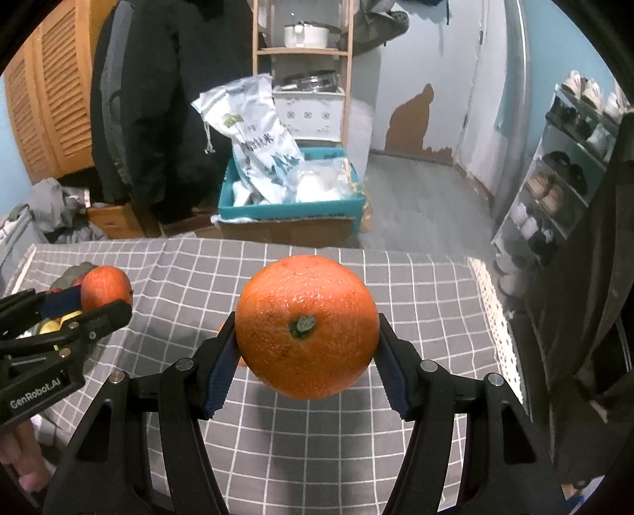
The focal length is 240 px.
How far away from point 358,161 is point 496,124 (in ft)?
3.38

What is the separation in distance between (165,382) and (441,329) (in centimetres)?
36.7

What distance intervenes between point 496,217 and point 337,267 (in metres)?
1.51

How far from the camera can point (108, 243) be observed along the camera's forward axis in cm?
41.2

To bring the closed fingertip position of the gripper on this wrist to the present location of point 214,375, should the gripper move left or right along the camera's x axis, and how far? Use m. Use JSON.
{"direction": "left", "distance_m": 0.032}

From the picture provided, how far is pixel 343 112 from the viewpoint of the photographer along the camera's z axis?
0.65 meters

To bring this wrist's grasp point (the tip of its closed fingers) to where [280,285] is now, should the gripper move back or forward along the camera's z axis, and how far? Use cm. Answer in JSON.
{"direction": "back", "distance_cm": 4.0}

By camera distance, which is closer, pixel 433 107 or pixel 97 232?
pixel 97 232

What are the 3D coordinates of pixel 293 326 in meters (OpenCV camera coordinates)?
(-0.005, 0.023, 0.079)

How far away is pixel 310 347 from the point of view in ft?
0.25

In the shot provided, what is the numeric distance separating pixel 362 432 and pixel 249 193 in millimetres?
580

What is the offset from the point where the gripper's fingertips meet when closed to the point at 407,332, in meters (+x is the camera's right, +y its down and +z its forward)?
(0.148, 0.076, 0.198)

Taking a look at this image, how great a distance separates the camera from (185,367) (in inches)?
2.79

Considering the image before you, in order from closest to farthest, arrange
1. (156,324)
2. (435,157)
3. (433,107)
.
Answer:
(156,324)
(433,107)
(435,157)

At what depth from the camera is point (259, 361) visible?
82 millimetres

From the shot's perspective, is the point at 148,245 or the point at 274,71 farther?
the point at 274,71

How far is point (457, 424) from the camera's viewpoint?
220 millimetres

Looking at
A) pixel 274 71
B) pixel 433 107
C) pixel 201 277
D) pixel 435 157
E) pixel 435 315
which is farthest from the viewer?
pixel 435 157

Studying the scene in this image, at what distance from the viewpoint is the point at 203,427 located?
8.89 inches

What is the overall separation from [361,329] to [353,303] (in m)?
0.01

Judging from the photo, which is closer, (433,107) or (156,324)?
(156,324)

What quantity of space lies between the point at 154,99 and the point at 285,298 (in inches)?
25.28

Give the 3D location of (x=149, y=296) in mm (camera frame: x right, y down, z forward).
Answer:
(-250, 64, 328)

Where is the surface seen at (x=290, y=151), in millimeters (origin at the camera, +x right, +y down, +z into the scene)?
(-46, -295, 645)

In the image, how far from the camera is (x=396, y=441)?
0.724 ft

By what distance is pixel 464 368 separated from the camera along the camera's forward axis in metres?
0.27

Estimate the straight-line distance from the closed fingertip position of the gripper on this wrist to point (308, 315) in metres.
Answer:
0.05
